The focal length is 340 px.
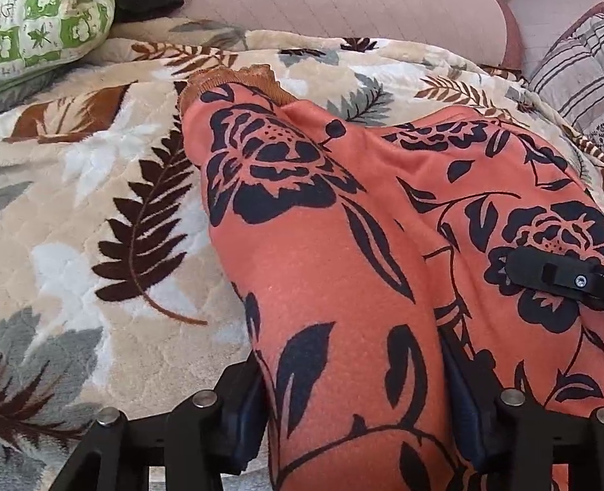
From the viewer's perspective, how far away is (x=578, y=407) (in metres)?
0.101

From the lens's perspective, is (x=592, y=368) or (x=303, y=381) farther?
(x=592, y=368)

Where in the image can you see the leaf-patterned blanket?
(52, 219)

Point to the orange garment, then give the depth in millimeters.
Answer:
(333, 264), 97 millimeters

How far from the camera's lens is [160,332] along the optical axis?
0.551 ft

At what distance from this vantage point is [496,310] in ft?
0.431

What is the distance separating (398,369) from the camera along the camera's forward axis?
8.2 cm

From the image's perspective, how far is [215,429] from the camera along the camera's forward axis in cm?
7.5

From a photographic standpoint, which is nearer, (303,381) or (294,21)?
(303,381)

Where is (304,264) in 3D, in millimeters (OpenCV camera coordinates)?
(1, 5, 98)

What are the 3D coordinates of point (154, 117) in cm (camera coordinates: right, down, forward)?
(-13.6, -11.2, 27.0)

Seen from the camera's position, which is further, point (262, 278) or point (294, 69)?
point (294, 69)

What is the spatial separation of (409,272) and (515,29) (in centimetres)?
75.3

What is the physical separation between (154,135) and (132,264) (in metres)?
0.127

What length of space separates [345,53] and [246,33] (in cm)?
14.3

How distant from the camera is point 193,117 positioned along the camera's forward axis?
0.529 feet

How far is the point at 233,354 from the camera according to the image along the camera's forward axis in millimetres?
169

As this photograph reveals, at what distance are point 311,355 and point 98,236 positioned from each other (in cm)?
17.9

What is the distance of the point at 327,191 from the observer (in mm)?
114
